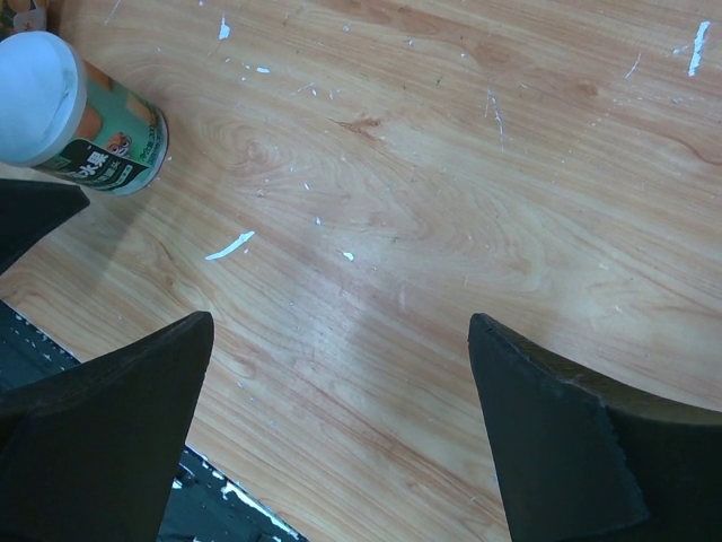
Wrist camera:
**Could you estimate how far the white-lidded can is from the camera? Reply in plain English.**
Estimated at 0.213 metres.

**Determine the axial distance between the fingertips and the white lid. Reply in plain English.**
It's 0.120 metres.

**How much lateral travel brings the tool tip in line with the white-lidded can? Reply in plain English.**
Estimate: 0.133 metres to the left.

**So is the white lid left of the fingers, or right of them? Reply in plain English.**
I'd say left.

